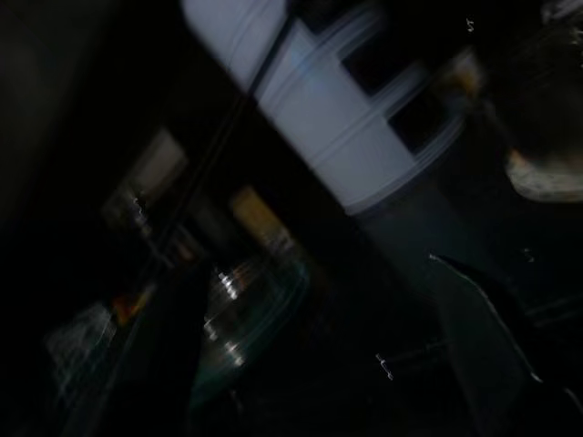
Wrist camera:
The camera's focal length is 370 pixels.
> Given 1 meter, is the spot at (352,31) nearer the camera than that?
Yes.
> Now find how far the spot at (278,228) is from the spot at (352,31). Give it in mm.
442
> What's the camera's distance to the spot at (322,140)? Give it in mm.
552
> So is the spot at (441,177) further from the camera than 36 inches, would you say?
No.
